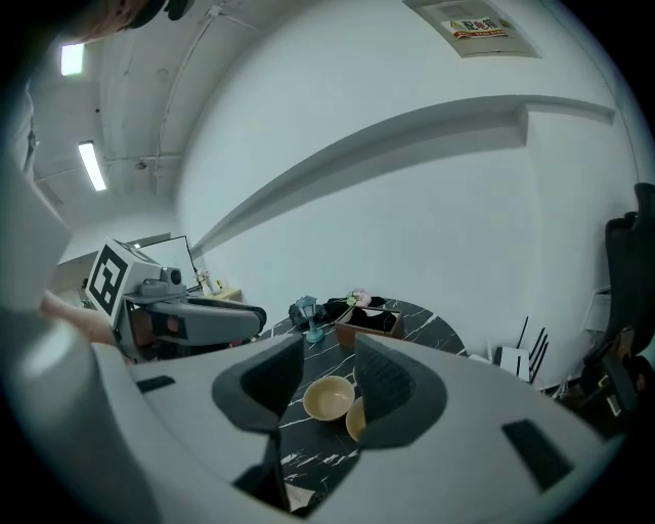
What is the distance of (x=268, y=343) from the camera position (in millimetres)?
83

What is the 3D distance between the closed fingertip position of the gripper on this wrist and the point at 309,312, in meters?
0.456

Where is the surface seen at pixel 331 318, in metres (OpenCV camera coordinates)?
(0.015, 0.268, 0.676)

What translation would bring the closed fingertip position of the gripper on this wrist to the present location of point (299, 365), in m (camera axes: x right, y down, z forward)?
(-0.013, 0.022, -0.010)

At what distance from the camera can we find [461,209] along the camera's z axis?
49.4 cm

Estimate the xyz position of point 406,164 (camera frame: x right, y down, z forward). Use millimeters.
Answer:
(339, -410, 559)

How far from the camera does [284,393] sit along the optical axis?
3.16 inches

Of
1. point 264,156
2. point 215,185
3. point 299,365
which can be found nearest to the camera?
point 299,365

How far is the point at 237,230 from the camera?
4.383 feet

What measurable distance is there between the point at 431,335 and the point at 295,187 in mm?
988

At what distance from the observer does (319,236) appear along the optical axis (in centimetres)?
87.8

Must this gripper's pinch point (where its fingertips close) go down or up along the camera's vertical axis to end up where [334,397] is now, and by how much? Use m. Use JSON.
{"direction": "down", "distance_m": 0.284}

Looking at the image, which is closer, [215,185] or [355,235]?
[355,235]

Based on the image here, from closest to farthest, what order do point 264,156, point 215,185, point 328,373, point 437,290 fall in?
point 328,373, point 437,290, point 264,156, point 215,185

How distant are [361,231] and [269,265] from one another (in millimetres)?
793

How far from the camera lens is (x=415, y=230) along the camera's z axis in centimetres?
61.5

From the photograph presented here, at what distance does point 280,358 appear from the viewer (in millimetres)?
78

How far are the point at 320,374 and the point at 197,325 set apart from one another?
41.5 centimetres

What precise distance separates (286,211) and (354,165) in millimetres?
516

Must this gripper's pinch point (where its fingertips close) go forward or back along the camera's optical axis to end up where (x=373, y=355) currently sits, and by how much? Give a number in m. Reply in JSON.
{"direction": "back", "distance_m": 0.022}

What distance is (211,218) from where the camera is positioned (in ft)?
4.294

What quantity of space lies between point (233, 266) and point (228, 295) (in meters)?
0.326

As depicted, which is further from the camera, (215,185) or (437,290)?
(215,185)

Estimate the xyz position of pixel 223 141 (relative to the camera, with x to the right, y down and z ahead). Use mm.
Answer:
(-879, -998, 968)

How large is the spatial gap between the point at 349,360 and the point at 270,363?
1.465 ft

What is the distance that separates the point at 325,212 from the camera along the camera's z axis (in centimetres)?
81.9

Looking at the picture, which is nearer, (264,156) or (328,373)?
(328,373)
